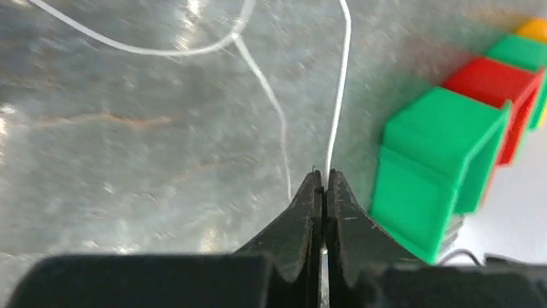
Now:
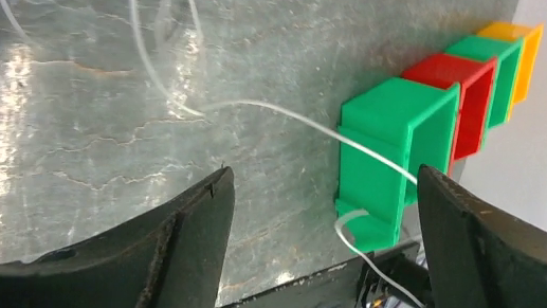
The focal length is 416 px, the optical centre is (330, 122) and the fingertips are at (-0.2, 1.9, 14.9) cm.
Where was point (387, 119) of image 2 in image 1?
[434, 141]
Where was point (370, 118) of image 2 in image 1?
[415, 139]
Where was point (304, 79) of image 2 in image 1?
[352, 100]
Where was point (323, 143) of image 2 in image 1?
[362, 164]
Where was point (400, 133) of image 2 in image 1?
[452, 163]
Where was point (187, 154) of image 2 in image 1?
[228, 197]
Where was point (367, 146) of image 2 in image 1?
[411, 170]
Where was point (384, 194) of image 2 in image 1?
[424, 222]
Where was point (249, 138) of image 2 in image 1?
[292, 170]
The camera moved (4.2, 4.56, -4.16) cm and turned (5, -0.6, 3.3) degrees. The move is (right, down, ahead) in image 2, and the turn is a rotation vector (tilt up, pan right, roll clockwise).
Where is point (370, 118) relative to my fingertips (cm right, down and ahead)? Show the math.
Same point in image 1: (415, 139)
Lens distortion: small
With the camera's turn undone = (415, 139) rotated by (-5, 0.6, -3.3) degrees = (422, 171)
Parallax in y = 171 − 118 = 53 px
Pixels from centre = 171 − 122 = 49 px
Depth = (focal length × move down − pixels from centre × move ahead) ÷ parallax = (416 × 4.56 − 49 × (-4.16)) ÷ 53 = (1896.96 − (-203.84)) ÷ 53 = 2100.8 ÷ 53 = 39.6 cm
Right of the camera = (x − centre x) × depth ÷ focal length = (370 − 330) × 39.6 ÷ 416 = 3.8 cm
Down from the camera = (y − centre y) × depth ÷ focal length = (118 − 122) × 39.6 ÷ 416 = -0.4 cm
From the fingertips = (right, down, depth) − fingertips = (3.8, -0.4, 39.6) − (-0.2, 1.9, 14.9) = (4.0, -2.3, 24.7) cm
If I closed now, would that point be between the fingertips? no
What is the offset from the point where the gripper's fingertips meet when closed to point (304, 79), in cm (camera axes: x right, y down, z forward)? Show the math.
Same point in image 1: (352, 100)
Lens distortion: small
With the camera's turn undone = (352, 100) rotated by (-5, 0.6, -3.3) degrees = (356, 135)
Parallax in y = 135 − 79 = 56 px
Pixels from centre = 135 − 122 = 13 px
Depth = (focal length × move down − pixels from centre × move ahead) ÷ parallax = (416 × 4.56 − 13 × (-4.16)) ÷ 56 = (1896.96 − (-54.08)) ÷ 56 = 1951.04 ÷ 56 = 34.8 cm
Right of the camera = (x − centre x) × depth ÷ focal length = (304 − 330) × 34.8 ÷ 416 = -2.2 cm
Down from the camera = (y − centre y) × depth ÷ focal length = (79 − 122) × 34.8 ÷ 416 = -3.6 cm
From the fingertips = (right, down, depth) − fingertips = (-2.2, -3.6, 34.8) − (-0.2, 1.9, 14.9) = (-2.0, -5.5, 19.9) cm
If I closed now, would that point be between the fingertips? no
